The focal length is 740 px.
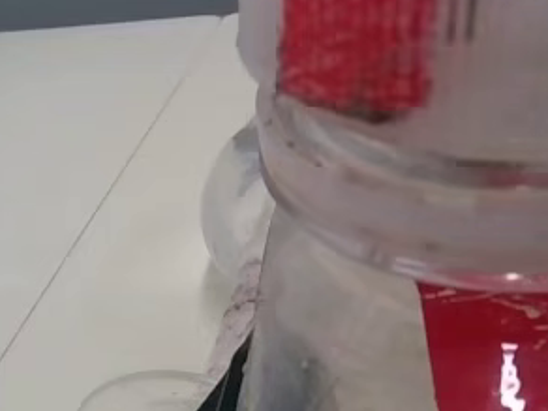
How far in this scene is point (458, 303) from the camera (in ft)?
0.191

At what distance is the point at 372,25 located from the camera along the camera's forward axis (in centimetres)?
6.2

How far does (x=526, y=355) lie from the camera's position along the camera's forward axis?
0.056m

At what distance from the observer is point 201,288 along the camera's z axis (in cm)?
32.6

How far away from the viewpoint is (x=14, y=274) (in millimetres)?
367

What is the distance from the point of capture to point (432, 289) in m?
0.059

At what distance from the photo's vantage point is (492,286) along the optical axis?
0.188 ft

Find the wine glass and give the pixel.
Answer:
(229, 211)

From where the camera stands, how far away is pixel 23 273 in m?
0.366
